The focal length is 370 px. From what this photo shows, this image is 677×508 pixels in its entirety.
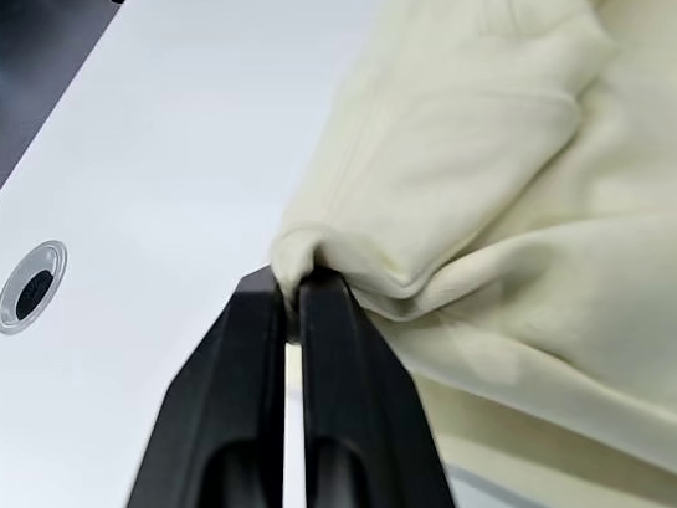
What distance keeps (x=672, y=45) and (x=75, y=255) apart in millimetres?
325

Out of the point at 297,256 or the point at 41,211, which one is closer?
the point at 297,256

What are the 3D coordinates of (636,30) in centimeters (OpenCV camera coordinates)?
(11.0, -8.2, 14.6)

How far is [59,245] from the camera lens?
264mm

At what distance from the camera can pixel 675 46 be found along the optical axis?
0.448ft

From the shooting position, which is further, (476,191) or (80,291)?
(80,291)

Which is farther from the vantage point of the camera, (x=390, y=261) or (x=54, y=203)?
(x=54, y=203)

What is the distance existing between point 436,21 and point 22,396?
0.294 m

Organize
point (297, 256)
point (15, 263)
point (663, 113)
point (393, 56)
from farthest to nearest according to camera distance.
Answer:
point (15, 263) → point (393, 56) → point (663, 113) → point (297, 256)

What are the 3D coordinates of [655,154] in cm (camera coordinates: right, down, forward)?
(9.1, -2.8, 11.3)

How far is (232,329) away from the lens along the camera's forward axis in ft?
0.216

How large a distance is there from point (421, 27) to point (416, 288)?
157 mm

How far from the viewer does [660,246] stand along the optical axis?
0.292 feet

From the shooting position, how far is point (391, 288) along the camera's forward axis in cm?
8.5

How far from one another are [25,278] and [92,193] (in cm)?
7.7

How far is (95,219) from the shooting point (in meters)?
0.260

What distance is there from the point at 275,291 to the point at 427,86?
0.118m

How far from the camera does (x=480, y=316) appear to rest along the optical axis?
89 millimetres

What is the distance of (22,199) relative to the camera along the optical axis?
1.046ft

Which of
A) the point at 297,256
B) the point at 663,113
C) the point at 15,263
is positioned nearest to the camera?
the point at 297,256

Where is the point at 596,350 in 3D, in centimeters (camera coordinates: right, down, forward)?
(5.5, 2.1, 8.3)

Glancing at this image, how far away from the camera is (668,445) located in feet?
0.268

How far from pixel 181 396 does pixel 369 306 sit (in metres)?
0.044
